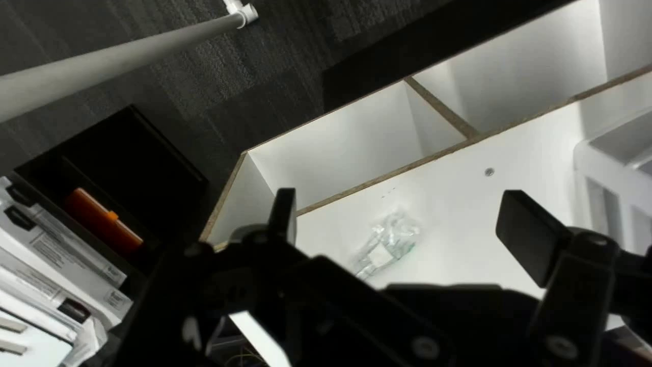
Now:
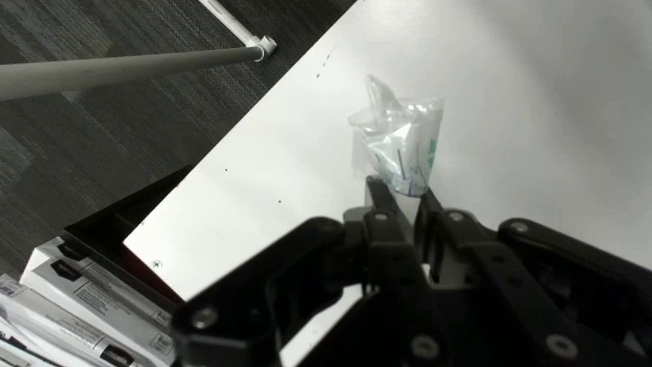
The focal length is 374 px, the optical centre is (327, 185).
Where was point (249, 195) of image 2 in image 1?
hidden
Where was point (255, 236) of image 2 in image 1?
hidden
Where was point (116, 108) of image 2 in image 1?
[52, 16]
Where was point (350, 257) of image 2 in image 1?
on the gripper
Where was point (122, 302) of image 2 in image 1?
[75, 255]
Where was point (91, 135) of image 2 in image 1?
[10, 34]
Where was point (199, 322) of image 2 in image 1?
on the gripper
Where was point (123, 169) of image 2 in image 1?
hidden
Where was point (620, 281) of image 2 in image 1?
on the gripper
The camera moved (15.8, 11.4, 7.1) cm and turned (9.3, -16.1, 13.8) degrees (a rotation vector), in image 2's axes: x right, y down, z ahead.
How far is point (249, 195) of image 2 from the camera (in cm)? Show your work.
In image 1: hidden, so can't triangulate
Estimated depth ≈ 28.1 cm
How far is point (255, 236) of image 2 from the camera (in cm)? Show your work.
In image 1: hidden, so can't triangulate
Estimated depth ≈ 29.0 cm
